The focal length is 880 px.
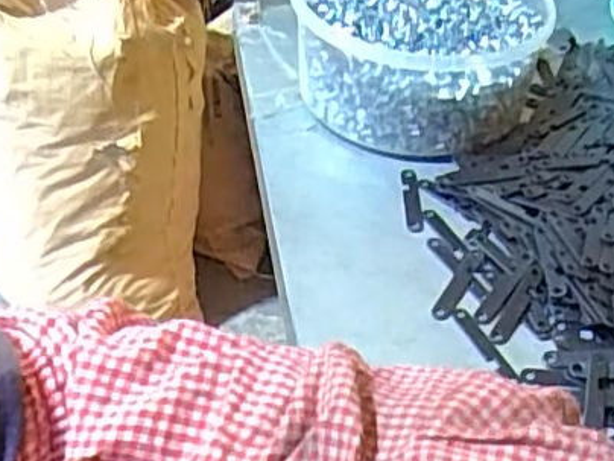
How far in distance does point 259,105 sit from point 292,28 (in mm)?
100

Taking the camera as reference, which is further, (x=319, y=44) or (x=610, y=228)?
(x=319, y=44)

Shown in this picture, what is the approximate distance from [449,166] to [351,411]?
10.19 inches

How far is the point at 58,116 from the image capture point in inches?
46.61

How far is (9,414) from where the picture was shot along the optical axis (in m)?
0.276

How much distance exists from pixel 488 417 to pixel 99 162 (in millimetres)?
1035

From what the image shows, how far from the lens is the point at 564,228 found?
1.456 feet

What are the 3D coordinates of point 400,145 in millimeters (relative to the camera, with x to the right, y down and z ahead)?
(54, -48, 505)

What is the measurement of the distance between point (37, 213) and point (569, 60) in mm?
875

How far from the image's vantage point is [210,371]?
0.298 m

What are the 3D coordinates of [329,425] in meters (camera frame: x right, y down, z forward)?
(0.007, 0.062, 0.275)

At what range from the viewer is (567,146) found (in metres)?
0.502

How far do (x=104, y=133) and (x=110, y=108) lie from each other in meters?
0.034

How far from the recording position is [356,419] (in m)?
0.272

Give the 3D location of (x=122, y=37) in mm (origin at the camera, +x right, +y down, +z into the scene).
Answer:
(-234, -245, 1182)

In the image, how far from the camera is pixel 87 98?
3.905 feet

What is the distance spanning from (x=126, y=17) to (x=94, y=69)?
79 millimetres

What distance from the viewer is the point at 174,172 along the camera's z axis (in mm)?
1309

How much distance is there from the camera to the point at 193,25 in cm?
130.2
